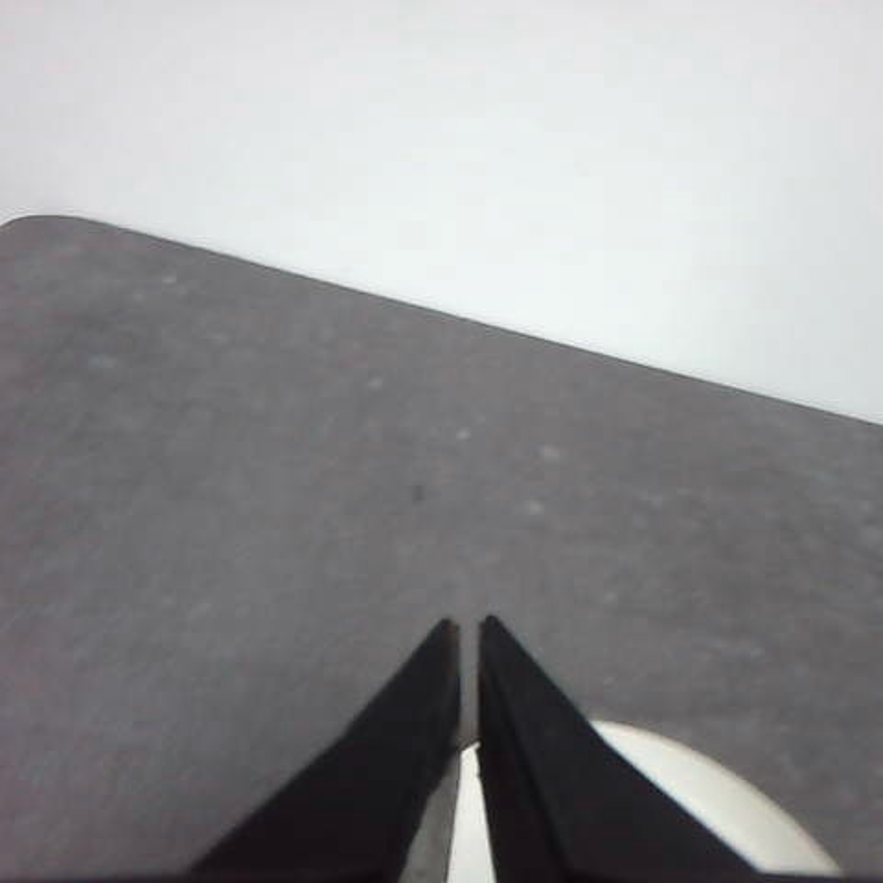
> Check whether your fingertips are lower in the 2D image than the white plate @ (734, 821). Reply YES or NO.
NO.
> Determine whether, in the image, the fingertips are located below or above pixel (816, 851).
In the image, the fingertips are above pixel (816, 851).
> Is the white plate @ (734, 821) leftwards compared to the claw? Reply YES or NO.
NO
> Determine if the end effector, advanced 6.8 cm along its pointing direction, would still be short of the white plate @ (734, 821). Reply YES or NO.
YES
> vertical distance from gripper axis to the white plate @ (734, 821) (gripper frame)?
Moving 19.7 cm down aligns it.
